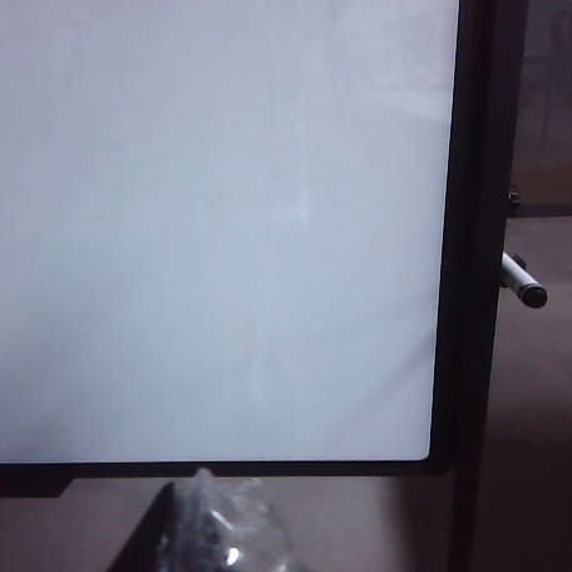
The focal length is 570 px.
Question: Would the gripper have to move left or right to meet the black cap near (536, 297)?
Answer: right

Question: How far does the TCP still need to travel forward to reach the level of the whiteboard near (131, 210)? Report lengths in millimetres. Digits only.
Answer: 316

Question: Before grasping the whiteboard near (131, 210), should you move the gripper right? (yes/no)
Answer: No.

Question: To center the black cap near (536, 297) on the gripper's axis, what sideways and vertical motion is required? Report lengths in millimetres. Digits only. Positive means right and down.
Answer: [199, 130]

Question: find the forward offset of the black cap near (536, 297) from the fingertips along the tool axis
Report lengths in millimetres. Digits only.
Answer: 251

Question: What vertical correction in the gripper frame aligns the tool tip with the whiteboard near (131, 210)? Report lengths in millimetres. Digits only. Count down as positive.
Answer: 100

